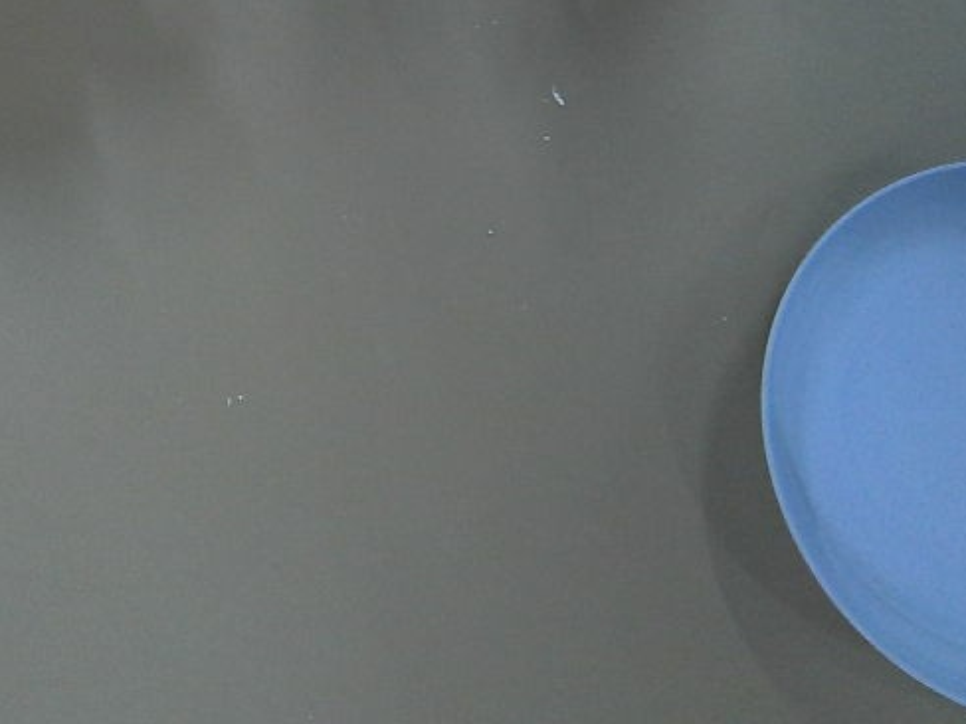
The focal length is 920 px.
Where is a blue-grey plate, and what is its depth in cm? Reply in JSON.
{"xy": [885, 388], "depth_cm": 37.4}
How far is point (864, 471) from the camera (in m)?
0.37
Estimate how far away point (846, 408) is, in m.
0.37
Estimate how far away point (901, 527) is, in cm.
36.0
